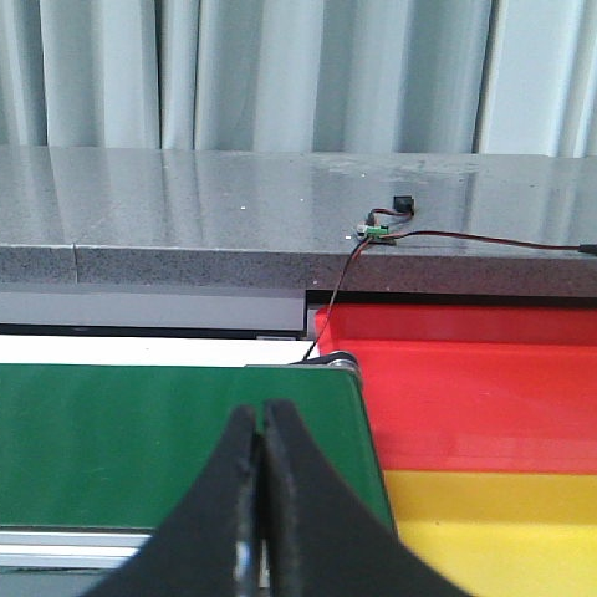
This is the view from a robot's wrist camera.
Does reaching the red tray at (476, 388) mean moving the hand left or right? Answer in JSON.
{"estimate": "right"}
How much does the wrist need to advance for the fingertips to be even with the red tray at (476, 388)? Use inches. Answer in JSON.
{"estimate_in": 14.2}
